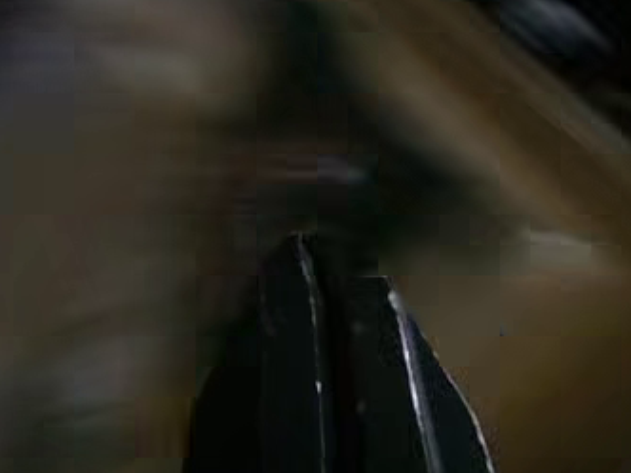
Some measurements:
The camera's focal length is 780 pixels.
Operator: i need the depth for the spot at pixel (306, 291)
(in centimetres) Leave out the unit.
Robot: 8.6
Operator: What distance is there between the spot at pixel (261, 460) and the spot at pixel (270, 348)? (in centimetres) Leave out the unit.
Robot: 1.2
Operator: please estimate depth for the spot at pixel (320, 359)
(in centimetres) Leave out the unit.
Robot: 8.0
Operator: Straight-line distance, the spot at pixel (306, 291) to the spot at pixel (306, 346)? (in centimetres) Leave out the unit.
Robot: 0.8
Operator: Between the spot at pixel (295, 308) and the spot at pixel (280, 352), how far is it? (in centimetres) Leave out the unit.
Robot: 0.7
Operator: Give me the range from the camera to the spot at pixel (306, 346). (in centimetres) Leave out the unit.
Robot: 8.0
